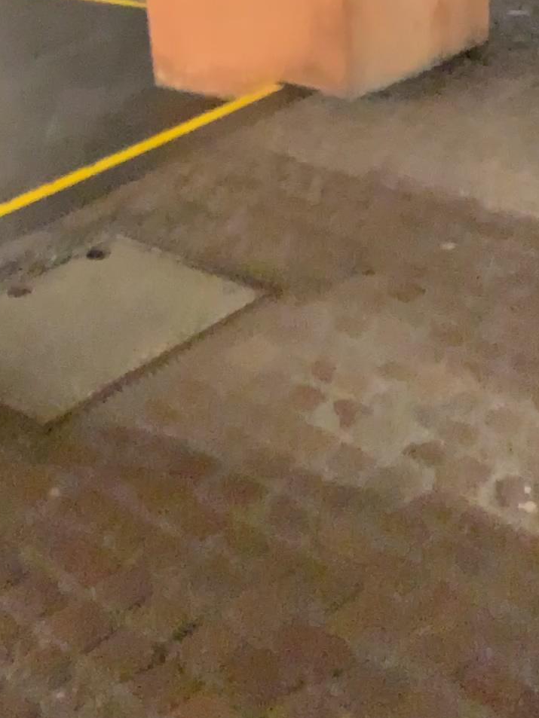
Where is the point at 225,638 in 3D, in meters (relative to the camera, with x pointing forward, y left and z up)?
(1.92, 0.07, -0.43)

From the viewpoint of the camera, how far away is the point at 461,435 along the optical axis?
2409 millimetres

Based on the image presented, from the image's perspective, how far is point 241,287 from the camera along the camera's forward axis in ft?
9.76

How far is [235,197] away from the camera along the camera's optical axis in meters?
3.45

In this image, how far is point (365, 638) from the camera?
192 centimetres

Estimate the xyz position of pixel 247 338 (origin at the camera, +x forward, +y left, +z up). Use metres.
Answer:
(2.76, 0.05, 0.05)

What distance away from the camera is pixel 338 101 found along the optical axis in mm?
4145

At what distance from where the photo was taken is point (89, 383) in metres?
2.60

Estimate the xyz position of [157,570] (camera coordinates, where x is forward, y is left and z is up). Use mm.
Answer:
(2067, 190, -353)

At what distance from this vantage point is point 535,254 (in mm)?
3098

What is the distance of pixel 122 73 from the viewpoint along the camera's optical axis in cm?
490

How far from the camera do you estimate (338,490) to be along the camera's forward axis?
2.26 meters
